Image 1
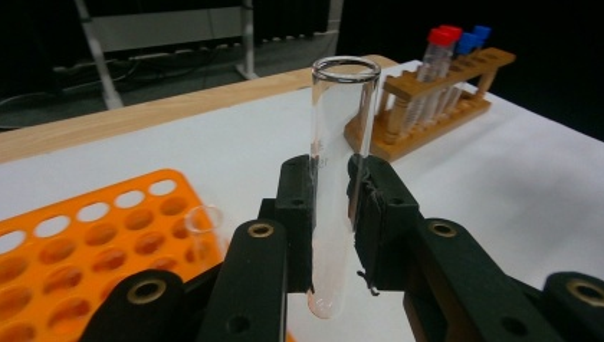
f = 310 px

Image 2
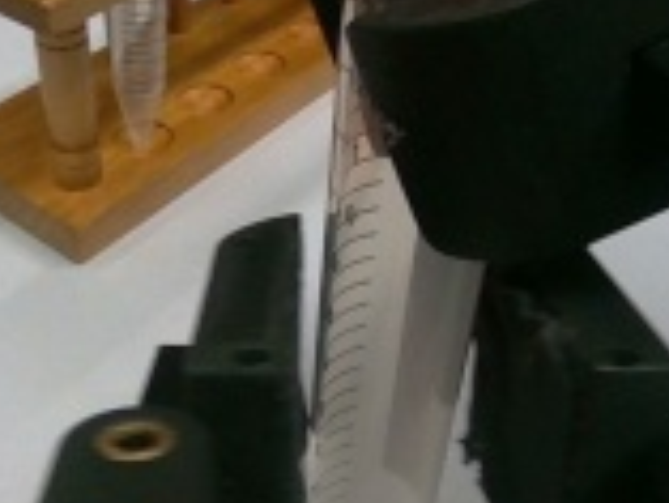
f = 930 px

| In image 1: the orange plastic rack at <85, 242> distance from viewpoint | 0.185 meters |
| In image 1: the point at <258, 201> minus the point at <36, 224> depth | 0.097 meters |
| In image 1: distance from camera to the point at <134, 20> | 1.411 meters |
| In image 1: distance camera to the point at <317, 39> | 2.577 meters |
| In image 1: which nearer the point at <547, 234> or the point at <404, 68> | The point at <547, 234> |
